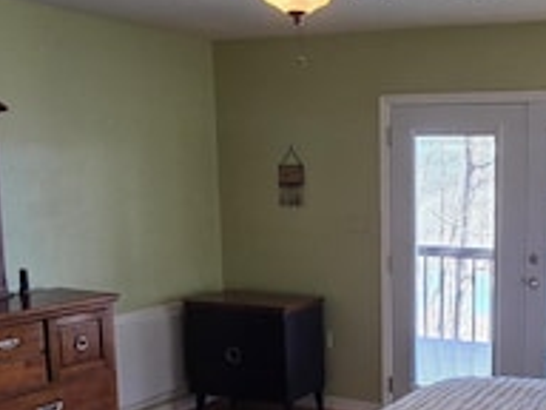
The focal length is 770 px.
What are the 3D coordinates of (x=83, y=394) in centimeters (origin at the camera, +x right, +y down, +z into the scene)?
(-85, 92, 400)

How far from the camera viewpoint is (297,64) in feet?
16.5

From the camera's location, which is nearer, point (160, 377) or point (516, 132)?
point (516, 132)

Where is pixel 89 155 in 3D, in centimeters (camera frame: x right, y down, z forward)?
(-93, -25, 475)

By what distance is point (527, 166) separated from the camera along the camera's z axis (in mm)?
4179

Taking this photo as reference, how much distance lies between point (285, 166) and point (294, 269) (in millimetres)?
655

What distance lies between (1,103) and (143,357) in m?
1.60

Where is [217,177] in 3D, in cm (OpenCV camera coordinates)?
(-31, -16, 544)

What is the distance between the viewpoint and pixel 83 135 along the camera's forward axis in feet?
15.5

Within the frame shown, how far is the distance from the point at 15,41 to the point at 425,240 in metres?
2.31

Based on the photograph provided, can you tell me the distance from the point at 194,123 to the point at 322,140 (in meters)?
0.85

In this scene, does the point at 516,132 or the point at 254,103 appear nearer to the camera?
the point at 516,132

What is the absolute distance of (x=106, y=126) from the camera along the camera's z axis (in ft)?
15.8

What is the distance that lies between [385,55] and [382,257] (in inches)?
47.3

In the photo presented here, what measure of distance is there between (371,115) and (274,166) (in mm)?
772

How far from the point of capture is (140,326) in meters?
4.90

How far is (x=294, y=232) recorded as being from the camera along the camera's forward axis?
5125mm

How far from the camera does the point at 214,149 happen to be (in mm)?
5432

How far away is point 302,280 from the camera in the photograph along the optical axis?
201 inches

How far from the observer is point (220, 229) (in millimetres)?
5469
